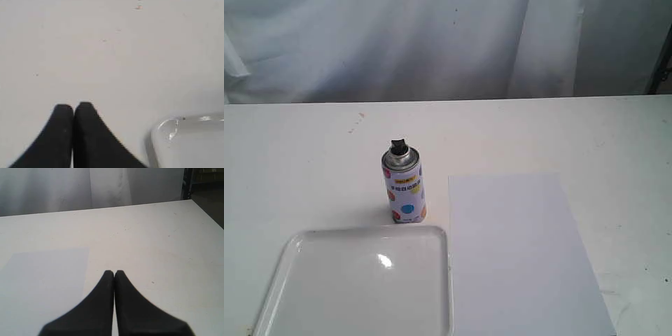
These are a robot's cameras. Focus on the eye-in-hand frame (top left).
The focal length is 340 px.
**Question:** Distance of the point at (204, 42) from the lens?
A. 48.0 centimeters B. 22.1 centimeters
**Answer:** A

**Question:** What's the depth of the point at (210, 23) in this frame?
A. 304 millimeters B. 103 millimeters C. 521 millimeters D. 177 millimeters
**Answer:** C

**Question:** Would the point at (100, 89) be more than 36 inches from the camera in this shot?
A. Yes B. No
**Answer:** B

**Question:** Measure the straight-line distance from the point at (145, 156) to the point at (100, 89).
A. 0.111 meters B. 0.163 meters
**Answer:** A

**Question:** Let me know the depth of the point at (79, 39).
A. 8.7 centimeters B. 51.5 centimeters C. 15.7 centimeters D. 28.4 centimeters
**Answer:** B

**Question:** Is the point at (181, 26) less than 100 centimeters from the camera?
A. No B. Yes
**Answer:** B

